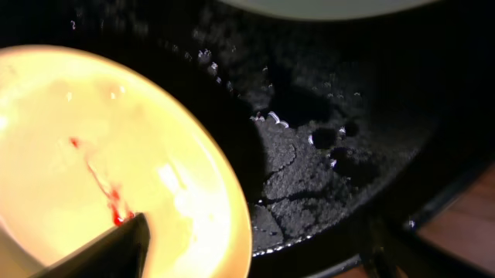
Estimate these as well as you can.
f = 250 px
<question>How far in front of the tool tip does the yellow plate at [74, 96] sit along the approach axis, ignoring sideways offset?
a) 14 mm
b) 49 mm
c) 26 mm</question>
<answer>b</answer>
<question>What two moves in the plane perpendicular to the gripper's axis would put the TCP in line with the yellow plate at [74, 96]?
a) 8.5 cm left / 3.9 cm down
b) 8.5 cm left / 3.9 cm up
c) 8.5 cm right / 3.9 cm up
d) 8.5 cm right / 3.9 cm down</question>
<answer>b</answer>
